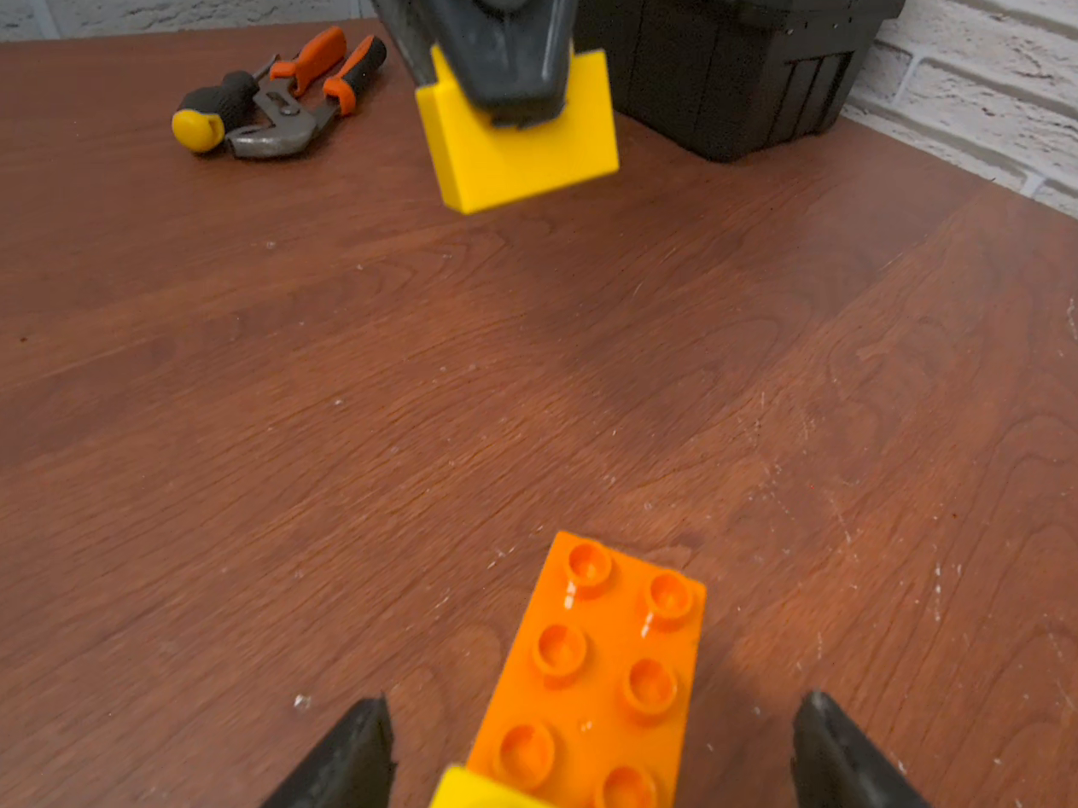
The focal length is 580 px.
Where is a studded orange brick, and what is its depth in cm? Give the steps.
Position in the image: (580, 737)
Edges: (510, 650), (686, 718)
Apparent span = √((686 - 510)² + (718 - 650)²) = 189 px
Real span ≈ 2.8 cm
Depth = focal length · real span / apparent span = 580 · 2.8 / 189 = 8.6 cm
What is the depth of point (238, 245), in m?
0.267
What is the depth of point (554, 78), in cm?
10.0
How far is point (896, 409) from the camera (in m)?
0.267
